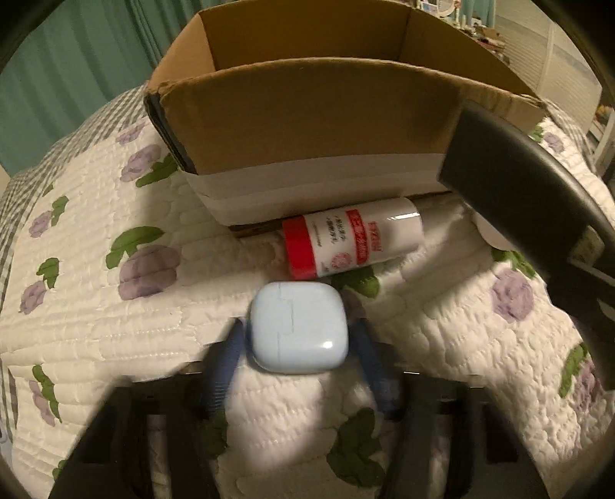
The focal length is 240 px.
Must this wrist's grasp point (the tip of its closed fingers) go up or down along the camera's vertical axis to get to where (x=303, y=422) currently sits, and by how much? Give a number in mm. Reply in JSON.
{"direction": "down", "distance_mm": 43}

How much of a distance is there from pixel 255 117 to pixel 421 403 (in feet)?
0.340

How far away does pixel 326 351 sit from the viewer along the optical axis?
100 mm

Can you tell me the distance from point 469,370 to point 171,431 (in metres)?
0.146

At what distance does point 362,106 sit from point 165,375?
14.8cm

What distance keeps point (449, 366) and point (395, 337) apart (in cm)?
4.0

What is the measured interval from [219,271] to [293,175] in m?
0.073

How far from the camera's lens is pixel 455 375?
100 mm

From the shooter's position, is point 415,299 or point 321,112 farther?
point 415,299

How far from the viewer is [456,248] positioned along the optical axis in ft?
0.432

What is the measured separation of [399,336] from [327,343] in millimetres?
43

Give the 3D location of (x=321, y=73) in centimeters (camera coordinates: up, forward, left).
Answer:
(5.3, 5.0, -0.6)

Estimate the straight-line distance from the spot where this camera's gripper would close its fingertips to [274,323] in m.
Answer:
0.027

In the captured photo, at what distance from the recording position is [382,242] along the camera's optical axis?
114 millimetres

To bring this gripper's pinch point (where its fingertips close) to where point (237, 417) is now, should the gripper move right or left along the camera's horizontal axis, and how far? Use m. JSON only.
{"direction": "left", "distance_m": 0.030}

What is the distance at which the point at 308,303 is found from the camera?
112mm

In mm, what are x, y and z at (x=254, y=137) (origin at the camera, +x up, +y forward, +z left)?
(41, 69, 15)

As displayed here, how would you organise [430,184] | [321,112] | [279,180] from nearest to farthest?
[321,112], [279,180], [430,184]

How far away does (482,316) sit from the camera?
111mm

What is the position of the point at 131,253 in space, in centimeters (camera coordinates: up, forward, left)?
(0.7, 13.6, 11.8)

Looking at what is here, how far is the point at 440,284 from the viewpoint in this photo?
123 millimetres

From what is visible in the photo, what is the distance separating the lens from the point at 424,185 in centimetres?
11.7

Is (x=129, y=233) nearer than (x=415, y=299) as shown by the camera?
No

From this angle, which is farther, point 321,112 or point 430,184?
point 430,184

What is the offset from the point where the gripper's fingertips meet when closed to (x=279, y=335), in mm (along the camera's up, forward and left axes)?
(2, -27, 8)

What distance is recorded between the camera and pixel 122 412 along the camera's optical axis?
0.050 metres

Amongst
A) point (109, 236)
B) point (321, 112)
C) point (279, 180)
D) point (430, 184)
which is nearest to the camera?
point (321, 112)
